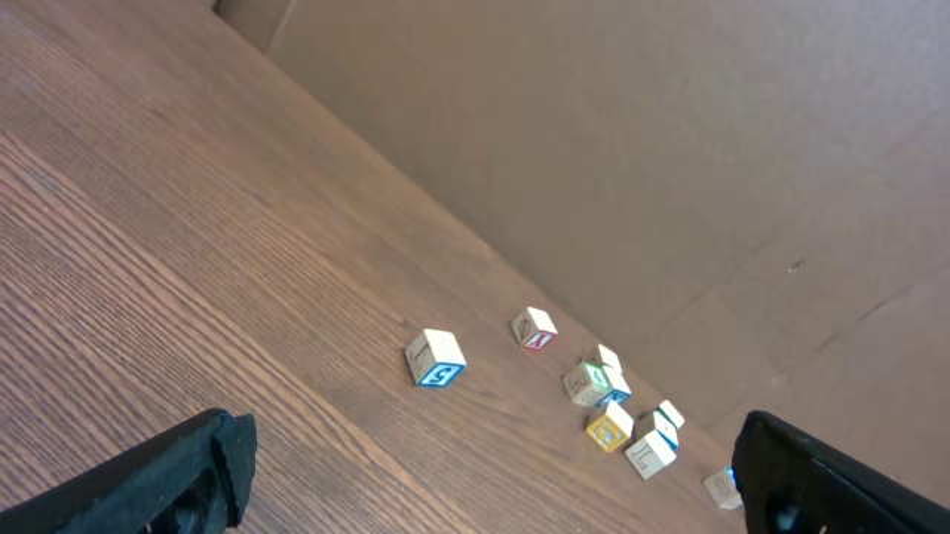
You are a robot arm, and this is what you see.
fingers to the cream cube at (434, 353) how far
Report lengths in centimetres. No need to be exact. -> 25
Which way is the smooth butterfly cube at (612, 422), left or right of the gripper jaws? -> right
Estimate how much forward motion is left before the fingertips come level with the smooth butterfly cube at (612, 422). Report lengths in centimetres. No need to be exact. -> 27
